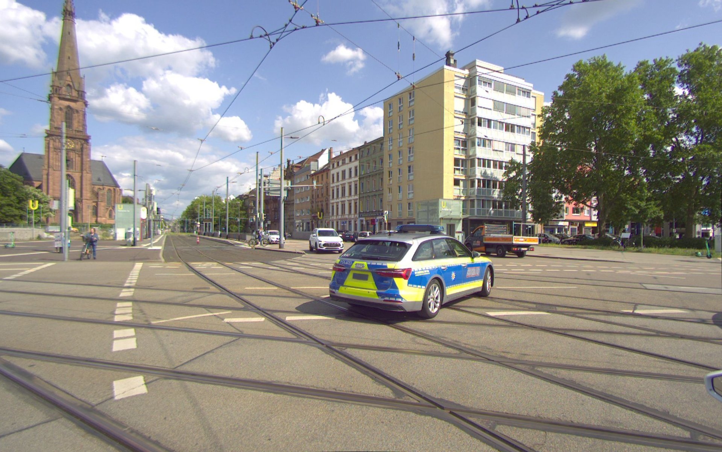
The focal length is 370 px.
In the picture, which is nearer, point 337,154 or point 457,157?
point 457,157

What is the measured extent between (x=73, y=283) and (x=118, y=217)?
1570 inches

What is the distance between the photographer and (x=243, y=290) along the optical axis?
893cm

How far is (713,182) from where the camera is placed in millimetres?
33797

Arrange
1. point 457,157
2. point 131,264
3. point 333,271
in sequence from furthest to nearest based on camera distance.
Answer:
point 457,157 > point 131,264 > point 333,271

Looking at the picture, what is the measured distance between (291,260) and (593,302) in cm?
1258

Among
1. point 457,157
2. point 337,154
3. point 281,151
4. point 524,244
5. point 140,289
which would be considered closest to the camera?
point 140,289

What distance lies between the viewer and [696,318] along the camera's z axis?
21.4ft

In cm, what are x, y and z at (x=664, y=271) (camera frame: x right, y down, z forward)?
(1103, 151, 1356)

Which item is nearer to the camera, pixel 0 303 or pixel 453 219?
pixel 0 303

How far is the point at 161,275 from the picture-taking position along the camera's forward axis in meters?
11.8

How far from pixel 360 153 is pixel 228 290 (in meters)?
63.8

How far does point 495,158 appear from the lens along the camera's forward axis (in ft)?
172

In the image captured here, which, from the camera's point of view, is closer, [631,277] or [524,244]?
[631,277]

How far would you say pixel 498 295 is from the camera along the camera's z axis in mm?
8540

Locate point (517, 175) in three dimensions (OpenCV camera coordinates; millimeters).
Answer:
(18282, -6050, 43982)

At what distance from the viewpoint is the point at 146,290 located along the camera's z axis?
8.77 meters

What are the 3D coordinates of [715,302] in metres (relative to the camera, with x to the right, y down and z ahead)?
(7.61, 1.53, 8.01)

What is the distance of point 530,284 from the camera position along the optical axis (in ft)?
33.3

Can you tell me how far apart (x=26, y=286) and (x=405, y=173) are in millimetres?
50949

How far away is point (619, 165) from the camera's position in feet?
136

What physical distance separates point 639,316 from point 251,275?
9.91 m

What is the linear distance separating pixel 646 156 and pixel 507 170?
1380 centimetres
